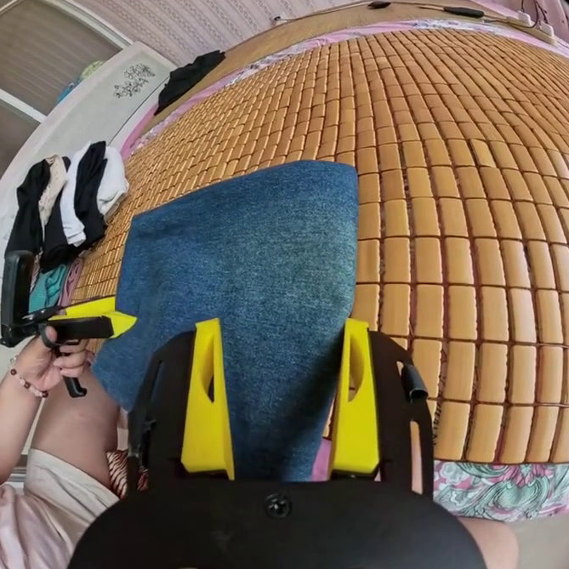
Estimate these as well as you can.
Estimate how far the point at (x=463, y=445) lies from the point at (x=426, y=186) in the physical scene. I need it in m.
0.215 m
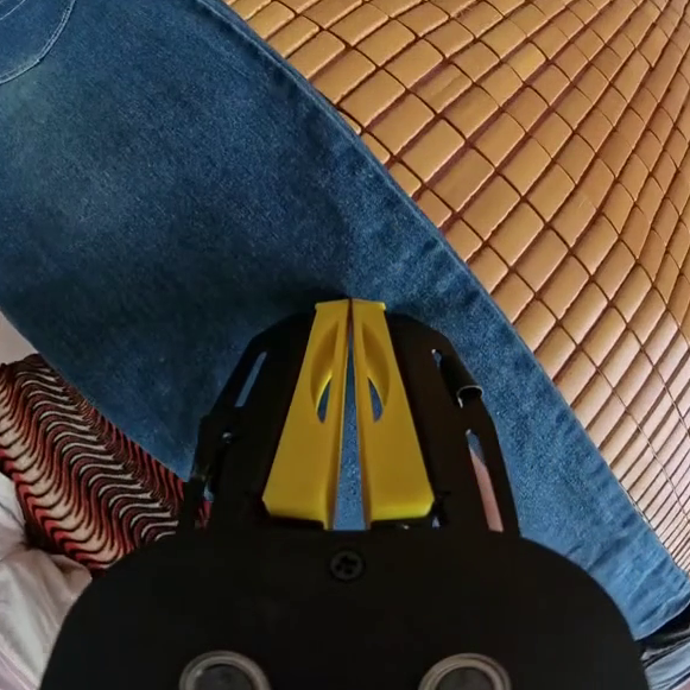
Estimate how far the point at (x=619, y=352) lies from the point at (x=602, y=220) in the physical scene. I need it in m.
0.097 m
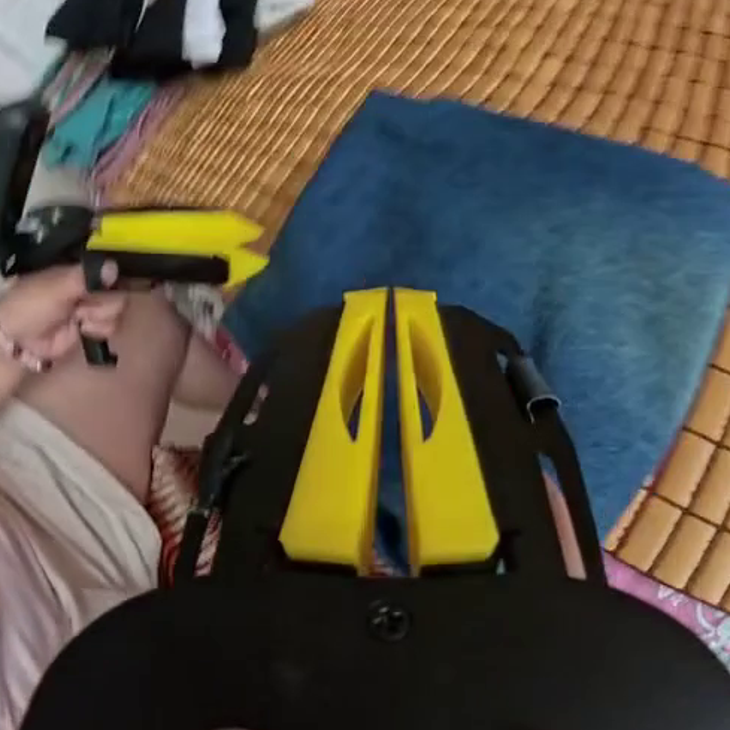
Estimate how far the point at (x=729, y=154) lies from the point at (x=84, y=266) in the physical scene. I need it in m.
0.463 m
